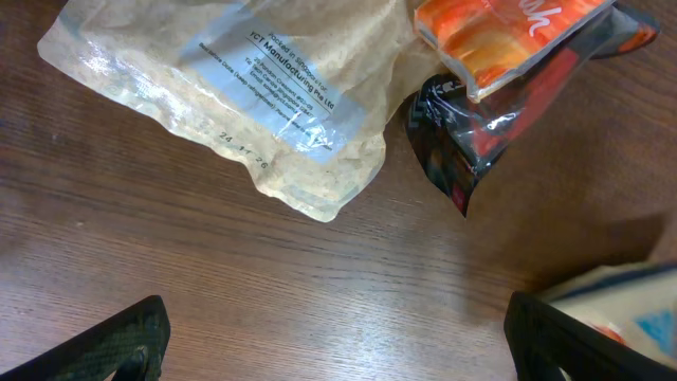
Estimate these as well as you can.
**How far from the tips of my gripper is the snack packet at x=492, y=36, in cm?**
12.2 cm

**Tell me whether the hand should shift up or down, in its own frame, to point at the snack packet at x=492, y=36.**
up

